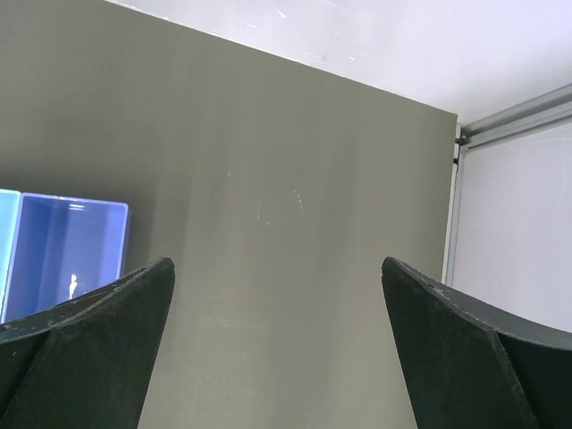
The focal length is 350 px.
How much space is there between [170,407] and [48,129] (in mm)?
294

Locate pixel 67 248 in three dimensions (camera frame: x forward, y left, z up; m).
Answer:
(0.324, 0.204, -0.028)

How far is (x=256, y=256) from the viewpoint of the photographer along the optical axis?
0.381 m

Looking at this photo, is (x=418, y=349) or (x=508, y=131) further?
(x=508, y=131)

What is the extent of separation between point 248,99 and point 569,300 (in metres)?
0.398

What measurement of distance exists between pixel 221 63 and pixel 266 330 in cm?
29.4

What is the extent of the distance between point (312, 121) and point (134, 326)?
342 millimetres

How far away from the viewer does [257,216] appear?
0.383 m

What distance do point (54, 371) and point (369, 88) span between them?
17.29 inches

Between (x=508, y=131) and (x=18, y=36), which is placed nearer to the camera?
(x=18, y=36)

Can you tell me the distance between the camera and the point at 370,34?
1.129 feet

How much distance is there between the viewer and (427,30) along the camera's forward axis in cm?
32.7

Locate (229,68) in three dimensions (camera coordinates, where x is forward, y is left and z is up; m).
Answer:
(0.383, 0.062, 0.164)

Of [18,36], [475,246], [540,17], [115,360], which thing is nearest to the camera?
[115,360]

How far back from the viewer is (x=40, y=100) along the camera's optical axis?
0.327 metres

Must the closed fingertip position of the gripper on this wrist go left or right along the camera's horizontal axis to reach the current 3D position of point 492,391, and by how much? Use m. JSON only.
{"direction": "right", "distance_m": 0.047}

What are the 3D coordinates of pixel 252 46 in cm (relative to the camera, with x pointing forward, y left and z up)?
(39.1, 3.7, 19.1)

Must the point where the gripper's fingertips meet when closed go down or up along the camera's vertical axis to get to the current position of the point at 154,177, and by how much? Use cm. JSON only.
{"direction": "up", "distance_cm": 6.1}

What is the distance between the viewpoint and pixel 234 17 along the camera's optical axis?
0.348m

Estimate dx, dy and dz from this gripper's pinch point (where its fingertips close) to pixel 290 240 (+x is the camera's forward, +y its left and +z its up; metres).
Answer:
(0.244, -0.008, -0.006)

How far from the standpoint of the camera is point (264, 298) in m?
0.381

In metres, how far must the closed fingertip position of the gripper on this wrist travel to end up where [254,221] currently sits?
0.236

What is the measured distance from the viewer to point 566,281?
36.2 cm

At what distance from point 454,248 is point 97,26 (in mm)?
520

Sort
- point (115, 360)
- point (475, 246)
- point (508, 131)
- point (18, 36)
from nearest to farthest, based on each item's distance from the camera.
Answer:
point (115, 360) < point (18, 36) < point (508, 131) < point (475, 246)

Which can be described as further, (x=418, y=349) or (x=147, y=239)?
(x=147, y=239)

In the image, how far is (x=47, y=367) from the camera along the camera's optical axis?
6.9cm
